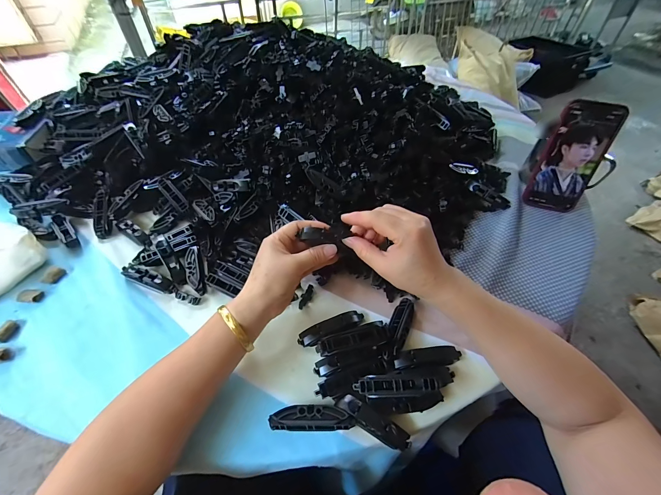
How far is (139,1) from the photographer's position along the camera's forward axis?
192.0 cm

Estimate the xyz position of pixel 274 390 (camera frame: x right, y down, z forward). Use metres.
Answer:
(-0.059, 0.150, 0.314)

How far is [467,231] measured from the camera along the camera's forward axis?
462mm

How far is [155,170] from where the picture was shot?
1.648 feet

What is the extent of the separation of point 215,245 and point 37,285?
0.233 meters

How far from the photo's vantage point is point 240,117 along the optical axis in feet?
1.622

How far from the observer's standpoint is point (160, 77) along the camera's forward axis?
547mm

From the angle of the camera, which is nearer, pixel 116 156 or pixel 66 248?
pixel 66 248

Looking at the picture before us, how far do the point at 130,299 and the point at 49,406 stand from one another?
0.126 metres

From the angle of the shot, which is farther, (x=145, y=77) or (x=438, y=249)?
(x=145, y=77)

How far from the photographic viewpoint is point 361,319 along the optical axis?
36.3 cm

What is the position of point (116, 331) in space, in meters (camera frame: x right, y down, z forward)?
(-0.252, 0.099, 0.352)

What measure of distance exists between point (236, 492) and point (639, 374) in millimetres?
1518

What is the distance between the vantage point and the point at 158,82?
0.548 metres

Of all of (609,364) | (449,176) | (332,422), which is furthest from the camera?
(609,364)

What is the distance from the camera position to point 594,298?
4.203 ft

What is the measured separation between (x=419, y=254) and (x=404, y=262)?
0.055 feet

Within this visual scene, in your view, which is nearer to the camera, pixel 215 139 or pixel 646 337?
pixel 215 139

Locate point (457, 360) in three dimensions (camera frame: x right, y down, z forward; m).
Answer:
(0.139, 0.124, 0.328)

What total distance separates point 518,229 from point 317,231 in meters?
0.332

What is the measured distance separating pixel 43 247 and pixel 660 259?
248.6 centimetres

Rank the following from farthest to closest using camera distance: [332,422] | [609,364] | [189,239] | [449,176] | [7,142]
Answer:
1. [609,364]
2. [7,142]
3. [449,176]
4. [189,239]
5. [332,422]

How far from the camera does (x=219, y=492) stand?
32.2 cm
